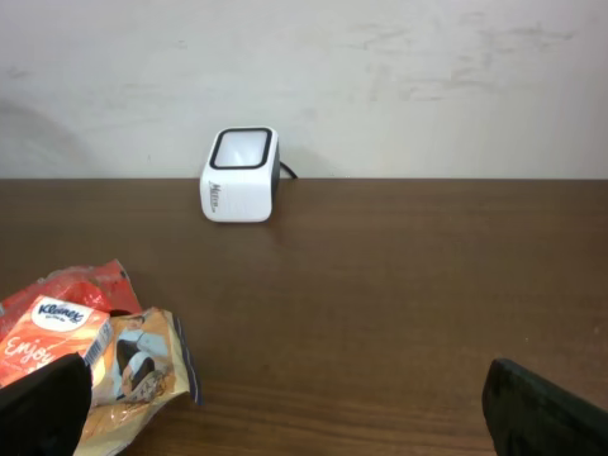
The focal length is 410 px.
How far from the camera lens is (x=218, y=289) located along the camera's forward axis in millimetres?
407

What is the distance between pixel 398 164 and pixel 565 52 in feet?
0.79

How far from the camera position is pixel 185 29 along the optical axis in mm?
556

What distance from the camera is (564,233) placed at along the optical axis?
1.537 feet

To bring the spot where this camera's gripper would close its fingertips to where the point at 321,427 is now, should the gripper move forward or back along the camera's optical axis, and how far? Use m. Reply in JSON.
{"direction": "forward", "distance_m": 0.176}

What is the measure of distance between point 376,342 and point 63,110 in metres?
0.60

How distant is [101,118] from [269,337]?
0.49m

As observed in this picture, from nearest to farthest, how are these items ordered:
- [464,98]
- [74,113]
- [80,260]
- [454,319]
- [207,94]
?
1. [454,319]
2. [80,260]
3. [464,98]
4. [207,94]
5. [74,113]

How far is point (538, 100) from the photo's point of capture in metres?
0.55

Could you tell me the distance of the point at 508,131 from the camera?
1.873ft

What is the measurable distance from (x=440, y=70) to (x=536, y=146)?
173mm

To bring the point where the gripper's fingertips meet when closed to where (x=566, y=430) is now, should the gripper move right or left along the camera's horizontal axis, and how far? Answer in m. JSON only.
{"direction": "right", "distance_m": 0.048}

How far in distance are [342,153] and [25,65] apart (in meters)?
0.51

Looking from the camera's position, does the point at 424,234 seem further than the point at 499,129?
No

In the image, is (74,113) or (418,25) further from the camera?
(74,113)

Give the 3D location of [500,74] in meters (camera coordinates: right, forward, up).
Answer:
(0.253, 0.537, 0.198)

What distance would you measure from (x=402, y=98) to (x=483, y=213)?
0.619 feet

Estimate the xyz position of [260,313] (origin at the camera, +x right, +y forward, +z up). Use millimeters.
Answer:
(-40, 372, -77)

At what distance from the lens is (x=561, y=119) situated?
0.56 metres

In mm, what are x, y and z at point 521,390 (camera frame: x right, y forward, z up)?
(43, 83, -32)

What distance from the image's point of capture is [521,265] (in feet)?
1.38

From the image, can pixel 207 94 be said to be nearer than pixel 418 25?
No

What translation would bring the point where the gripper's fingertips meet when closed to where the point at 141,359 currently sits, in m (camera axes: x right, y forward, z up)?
(-0.098, 0.160, -0.048)

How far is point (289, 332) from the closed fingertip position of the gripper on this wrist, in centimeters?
26.0

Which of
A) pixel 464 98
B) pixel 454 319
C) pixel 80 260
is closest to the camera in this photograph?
pixel 454 319

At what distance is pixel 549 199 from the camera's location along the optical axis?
0.54 m

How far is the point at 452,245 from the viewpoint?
458 millimetres
